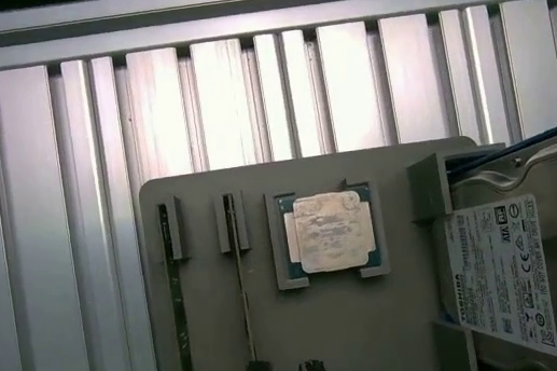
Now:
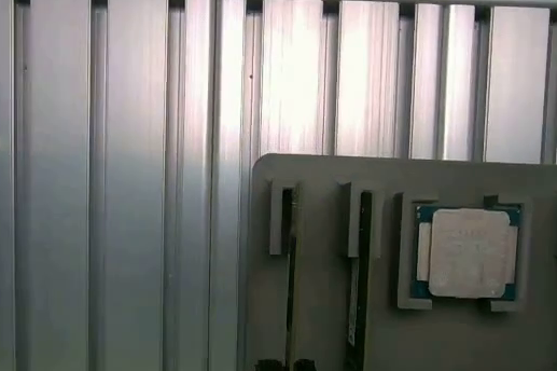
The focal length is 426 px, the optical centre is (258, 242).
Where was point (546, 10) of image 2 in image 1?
[361, 23]
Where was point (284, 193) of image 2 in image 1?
[160, 209]
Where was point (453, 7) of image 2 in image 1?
[284, 34]
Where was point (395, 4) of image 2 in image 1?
[236, 41]
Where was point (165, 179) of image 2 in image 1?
[67, 219]
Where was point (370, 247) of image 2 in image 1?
[237, 241]
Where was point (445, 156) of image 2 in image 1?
[302, 156]
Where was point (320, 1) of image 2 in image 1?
[173, 49]
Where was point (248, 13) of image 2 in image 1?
[117, 69]
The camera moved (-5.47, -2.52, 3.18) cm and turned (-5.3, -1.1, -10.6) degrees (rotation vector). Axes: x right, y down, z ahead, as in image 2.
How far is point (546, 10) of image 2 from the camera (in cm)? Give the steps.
Same point in image 1: (361, 23)
Lens distortion: small
Corrected for the turn = (361, 23) rotated by (5.3, 1.1, 10.6) degrees = (420, -5)
Parallax in x = 420 - 546 = -126 px
Pixels from centre = 420 - 258 = 162 px
Depth = (focal length × move right - pixels from centre × move ahead) / parallax = (426 × (-5.47) - 162 × 3.18) / (-126) = (-2330.22 - 515.16) / (-126) = -2845.38 / (-126) = 22.6 cm
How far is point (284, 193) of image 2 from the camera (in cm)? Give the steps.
Same point in image 1: (160, 209)
Lens distortion: small
Corrected for the turn = (160, 209) rotated by (5.3, 1.1, 10.6) degrees = (179, 152)
Parallax in x = 179 - 284 = -105 px
Pixels from centre = 179 - 258 = -79 px
Depth = (focal length × move right - pixels from centre × move ahead) / parallax = (426 × (-5.47) - (-79) × 3.18) / (-105) = (-2330.22 - (-251.22)) / (-105) = -2079 / (-105) = 19.8 cm
